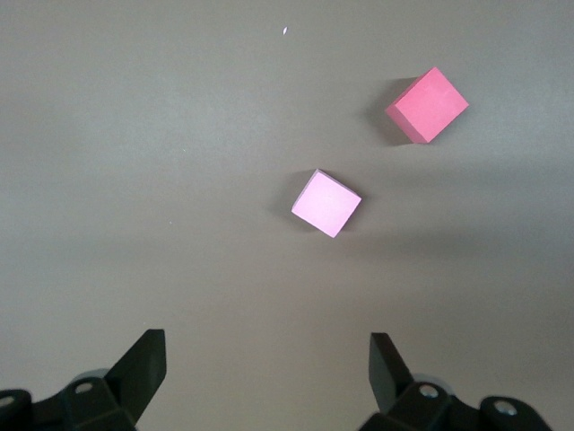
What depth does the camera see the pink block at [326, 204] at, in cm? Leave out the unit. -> 42.8
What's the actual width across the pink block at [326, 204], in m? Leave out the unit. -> 0.066
